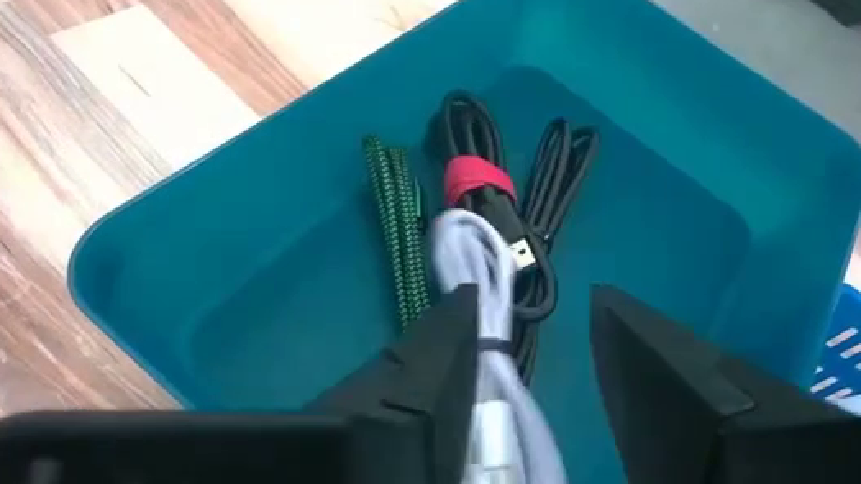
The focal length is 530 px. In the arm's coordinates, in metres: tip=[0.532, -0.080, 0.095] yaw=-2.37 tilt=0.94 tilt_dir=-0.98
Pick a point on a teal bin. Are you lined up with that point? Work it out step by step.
Teal bin: pixel (747, 174)
Where the gripper would land, going straight down: (442, 410)
Error right in the image ≈ 0.152 m
Error up in the image ≈ 0.122 m
Image right, in the arm's axes = (cos(yaw), sin(yaw)) = (cos(-2.37), sin(-2.37)) = (-0.717, -0.697)
Image up, in the arm's axes = (-sin(yaw), cos(yaw)) = (0.697, -0.717)
Move = error right × image right + error up × image up = 0.152 × (-0.717, -0.697) + 0.122 × (0.697, -0.717) = (-0.024, -0.193) m
New position = tip + move = (0.532, -0.080) + (-0.024, -0.193) = (0.508, -0.273) m
Length of the move = √((-0.024)² + (-0.193)²) = 0.194 m
Lined up (within 0.02 m)? 0.194 ≥ 0.02, so no
